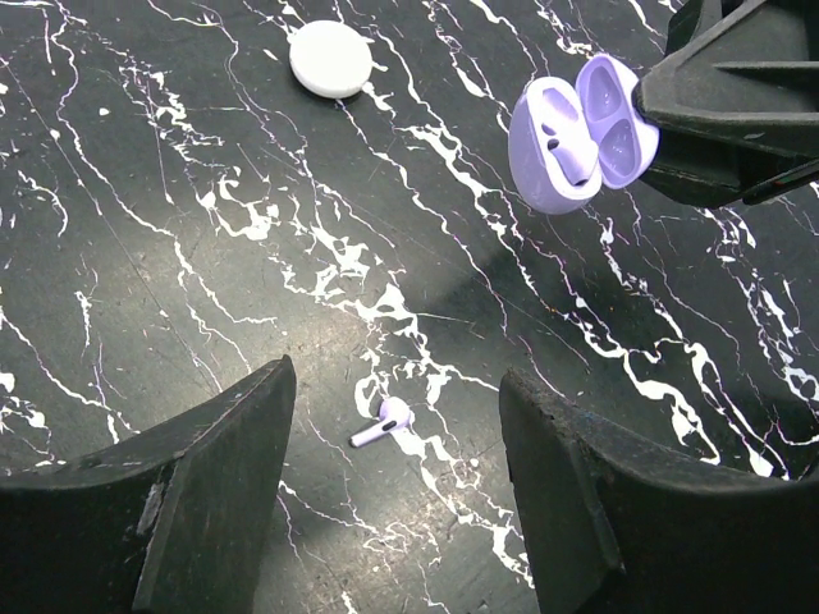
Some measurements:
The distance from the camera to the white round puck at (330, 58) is 29.7 centimetres.
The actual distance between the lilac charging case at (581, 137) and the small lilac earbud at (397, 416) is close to 15.1 centimetres.
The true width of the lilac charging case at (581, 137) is 4.7 centimetres.
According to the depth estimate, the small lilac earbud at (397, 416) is 25.0 centimetres from the camera.
